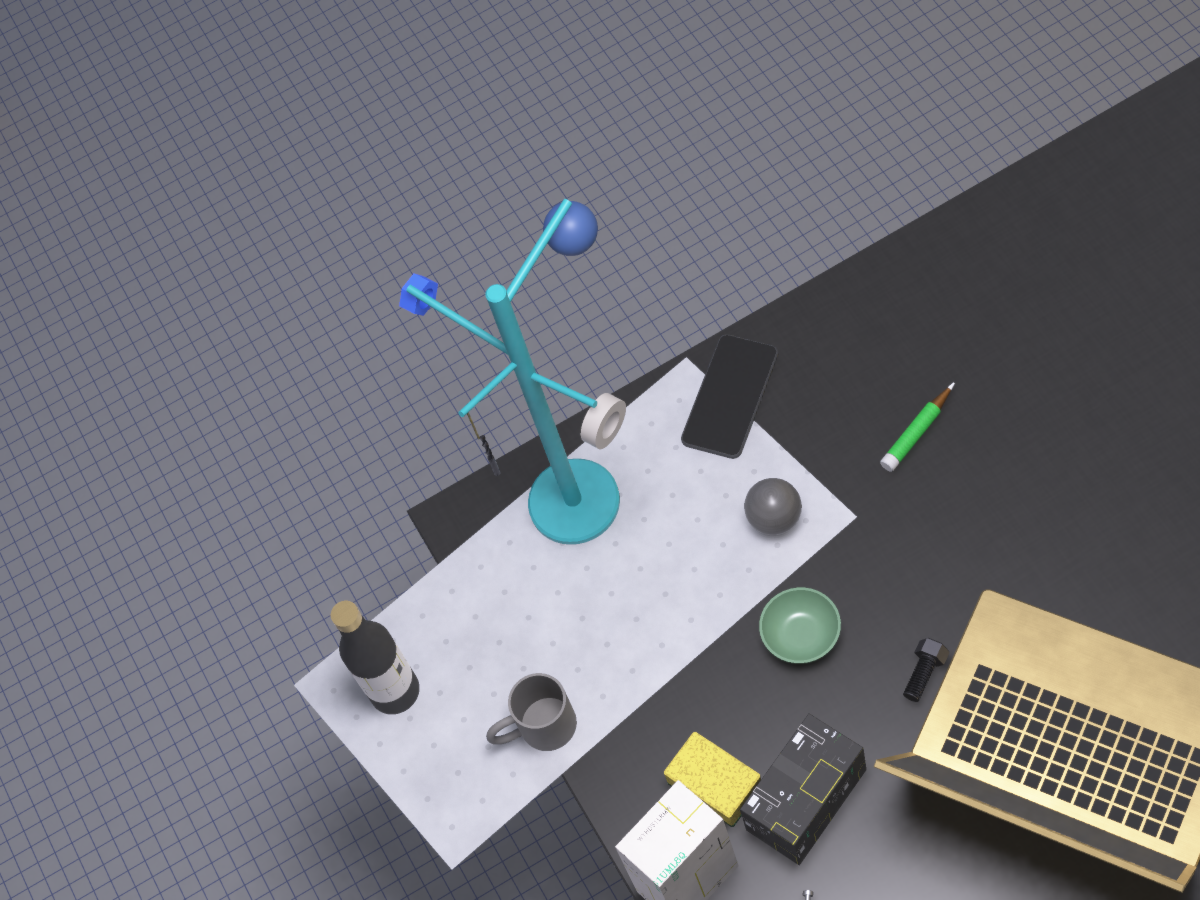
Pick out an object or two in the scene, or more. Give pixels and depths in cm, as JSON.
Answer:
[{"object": "box", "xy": [804, 789], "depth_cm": 238.4}, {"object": "bottle", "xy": [375, 660], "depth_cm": 244.8}]

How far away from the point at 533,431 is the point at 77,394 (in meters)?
0.761

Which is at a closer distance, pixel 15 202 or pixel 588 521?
pixel 588 521

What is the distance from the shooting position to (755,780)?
7.992 feet

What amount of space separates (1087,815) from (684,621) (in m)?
0.501

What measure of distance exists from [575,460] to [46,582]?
1.158 metres

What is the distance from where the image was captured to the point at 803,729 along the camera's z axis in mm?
2414

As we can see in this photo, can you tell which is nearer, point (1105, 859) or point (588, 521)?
point (1105, 859)

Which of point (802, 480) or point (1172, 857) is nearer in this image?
point (1172, 857)

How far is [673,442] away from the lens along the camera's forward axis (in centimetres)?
268.1

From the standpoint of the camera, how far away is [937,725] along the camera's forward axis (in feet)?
8.071

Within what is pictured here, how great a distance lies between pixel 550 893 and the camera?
10.217 ft

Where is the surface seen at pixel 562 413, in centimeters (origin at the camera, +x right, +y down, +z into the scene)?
(-5.8, -5.6, 345.7)

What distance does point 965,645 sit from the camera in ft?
8.192

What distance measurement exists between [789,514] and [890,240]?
416 mm

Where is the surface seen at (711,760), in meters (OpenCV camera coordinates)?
(0.123, 0.341, 2.453)

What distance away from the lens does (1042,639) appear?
8.158 ft

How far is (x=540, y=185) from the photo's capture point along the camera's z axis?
11.992 ft
